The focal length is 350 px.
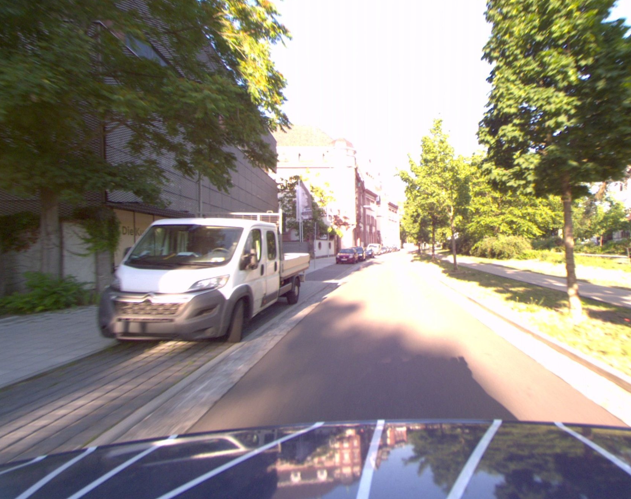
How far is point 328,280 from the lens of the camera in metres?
17.5

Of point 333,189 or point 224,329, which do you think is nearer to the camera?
point 224,329

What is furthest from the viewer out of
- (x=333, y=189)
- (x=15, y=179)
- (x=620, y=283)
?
(x=333, y=189)

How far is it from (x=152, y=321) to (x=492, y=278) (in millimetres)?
13725

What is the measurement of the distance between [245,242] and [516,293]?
863 centimetres

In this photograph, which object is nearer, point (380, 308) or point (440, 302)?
point (380, 308)

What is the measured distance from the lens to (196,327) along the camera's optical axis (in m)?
5.39

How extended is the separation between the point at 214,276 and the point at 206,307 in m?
0.58

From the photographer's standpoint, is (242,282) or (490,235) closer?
(242,282)

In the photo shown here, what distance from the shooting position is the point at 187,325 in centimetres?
532

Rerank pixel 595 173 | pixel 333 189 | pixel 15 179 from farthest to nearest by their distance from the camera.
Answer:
pixel 333 189, pixel 15 179, pixel 595 173

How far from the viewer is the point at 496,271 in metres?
17.2

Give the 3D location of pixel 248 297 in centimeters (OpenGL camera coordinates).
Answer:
(-112, -86, -653)

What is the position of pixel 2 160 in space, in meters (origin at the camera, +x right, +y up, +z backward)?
(-7.20, 2.11, -9.79)

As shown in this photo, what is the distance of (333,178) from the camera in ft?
192

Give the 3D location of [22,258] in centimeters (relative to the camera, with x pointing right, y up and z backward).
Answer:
(-712, -24, -1024)

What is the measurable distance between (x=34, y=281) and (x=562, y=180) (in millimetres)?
12151

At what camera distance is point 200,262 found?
7107 millimetres

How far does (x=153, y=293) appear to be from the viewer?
5.61 metres

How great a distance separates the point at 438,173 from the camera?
16150 mm

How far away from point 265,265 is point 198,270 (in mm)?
1666

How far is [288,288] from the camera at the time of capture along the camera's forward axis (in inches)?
377

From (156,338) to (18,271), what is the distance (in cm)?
717
